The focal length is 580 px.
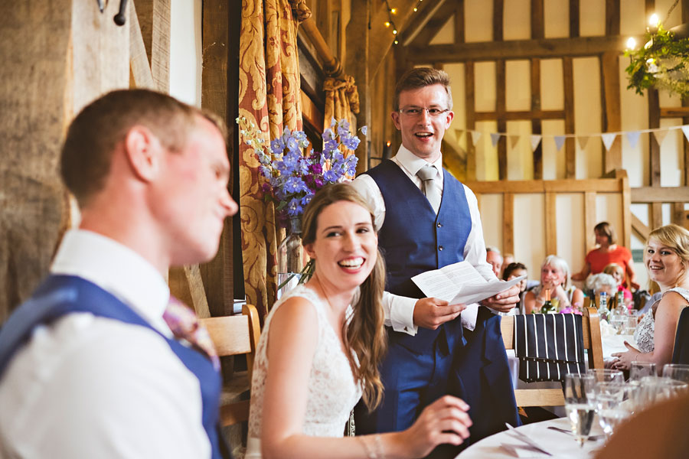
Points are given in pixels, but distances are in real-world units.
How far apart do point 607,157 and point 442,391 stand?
755 cm

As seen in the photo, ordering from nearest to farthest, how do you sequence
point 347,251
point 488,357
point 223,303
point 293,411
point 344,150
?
1. point 293,411
2. point 347,251
3. point 488,357
4. point 223,303
5. point 344,150

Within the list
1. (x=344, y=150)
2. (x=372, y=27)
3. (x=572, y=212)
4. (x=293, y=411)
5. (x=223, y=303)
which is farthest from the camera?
(x=572, y=212)

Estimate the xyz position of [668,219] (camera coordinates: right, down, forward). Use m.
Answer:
(4.54, -0.13, 8.14)

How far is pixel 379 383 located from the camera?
4.96 ft

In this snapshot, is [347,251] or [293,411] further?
[347,251]

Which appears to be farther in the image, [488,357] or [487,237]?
[487,237]

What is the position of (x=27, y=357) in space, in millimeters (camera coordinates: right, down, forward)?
(-295, 119, 540)

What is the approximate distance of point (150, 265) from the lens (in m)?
0.69

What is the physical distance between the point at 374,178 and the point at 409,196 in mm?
130

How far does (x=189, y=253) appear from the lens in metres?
0.74

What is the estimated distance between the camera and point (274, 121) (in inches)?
101

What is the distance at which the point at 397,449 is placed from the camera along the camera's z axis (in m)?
1.01

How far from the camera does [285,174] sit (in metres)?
2.18

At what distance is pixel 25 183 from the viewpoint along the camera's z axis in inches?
39.8

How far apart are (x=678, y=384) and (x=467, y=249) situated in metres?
0.97

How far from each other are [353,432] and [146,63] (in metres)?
1.54

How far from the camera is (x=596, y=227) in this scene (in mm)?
6707

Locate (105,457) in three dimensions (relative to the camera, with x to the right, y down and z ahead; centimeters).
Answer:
(-21, 20, 50)

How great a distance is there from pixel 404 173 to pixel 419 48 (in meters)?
7.32

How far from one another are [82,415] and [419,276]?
53.5 inches

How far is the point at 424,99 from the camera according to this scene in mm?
1920

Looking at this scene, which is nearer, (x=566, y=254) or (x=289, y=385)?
(x=289, y=385)
